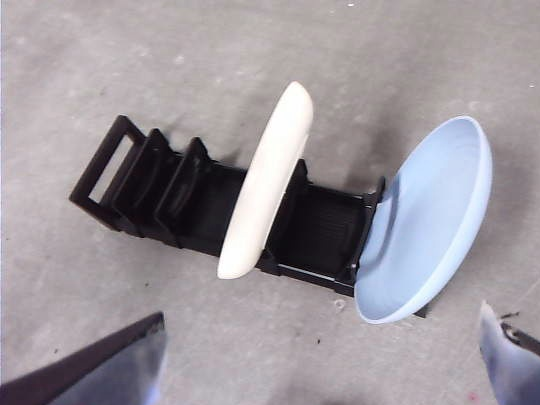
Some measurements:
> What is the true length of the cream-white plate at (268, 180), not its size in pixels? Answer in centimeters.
17.7
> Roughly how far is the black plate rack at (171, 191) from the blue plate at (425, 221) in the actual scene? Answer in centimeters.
28.3
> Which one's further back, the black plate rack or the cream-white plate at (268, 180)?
black plate rack
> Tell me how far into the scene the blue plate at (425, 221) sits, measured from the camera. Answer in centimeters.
43.3
